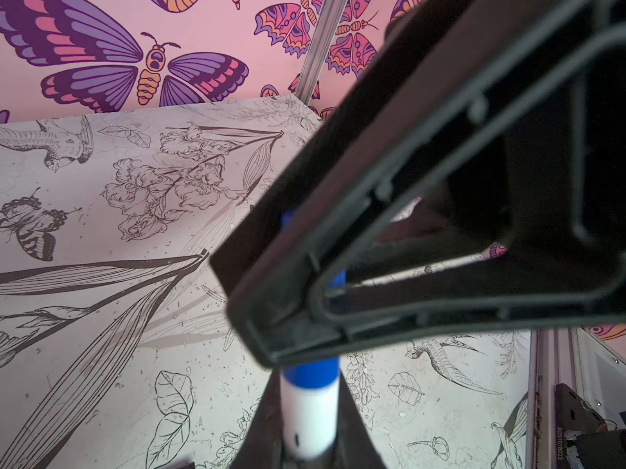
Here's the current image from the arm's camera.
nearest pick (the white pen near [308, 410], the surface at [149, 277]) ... the white pen near [308, 410]
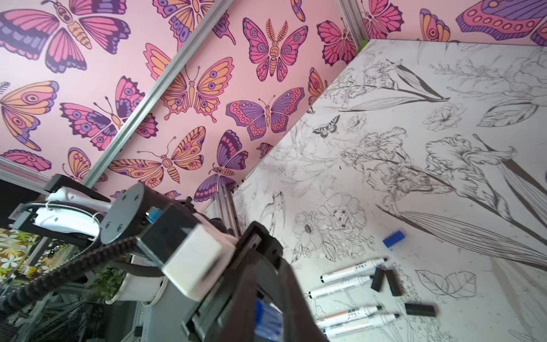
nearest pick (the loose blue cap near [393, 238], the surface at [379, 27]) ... the loose blue cap near [393, 238]
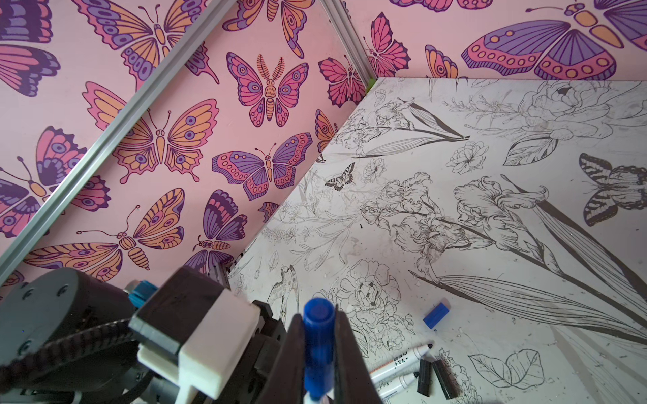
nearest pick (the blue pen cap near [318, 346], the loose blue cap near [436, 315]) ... the blue pen cap
